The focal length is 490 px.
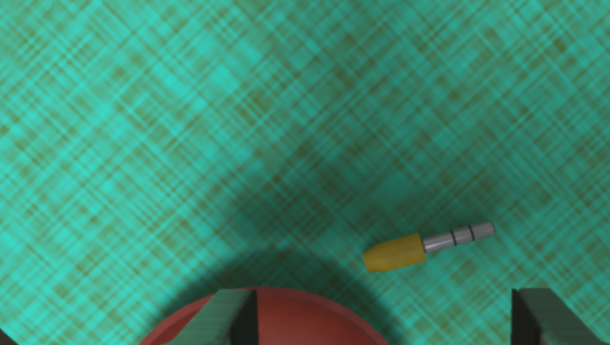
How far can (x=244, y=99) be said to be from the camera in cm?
19.8

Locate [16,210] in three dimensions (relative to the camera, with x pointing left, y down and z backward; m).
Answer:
(0.114, 0.014, -0.215)

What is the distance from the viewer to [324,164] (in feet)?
0.654

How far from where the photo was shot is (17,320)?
0.224 m

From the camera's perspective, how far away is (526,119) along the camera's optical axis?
188 mm

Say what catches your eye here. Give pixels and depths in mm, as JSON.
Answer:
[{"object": "plug", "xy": [415, 248], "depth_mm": 191}]

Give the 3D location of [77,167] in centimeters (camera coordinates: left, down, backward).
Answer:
(8.9, -0.3, -20.9)

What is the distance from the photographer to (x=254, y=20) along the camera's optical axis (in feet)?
0.629

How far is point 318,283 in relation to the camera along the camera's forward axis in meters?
0.209

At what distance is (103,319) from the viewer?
220 millimetres

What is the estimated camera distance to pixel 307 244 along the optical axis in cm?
20.6
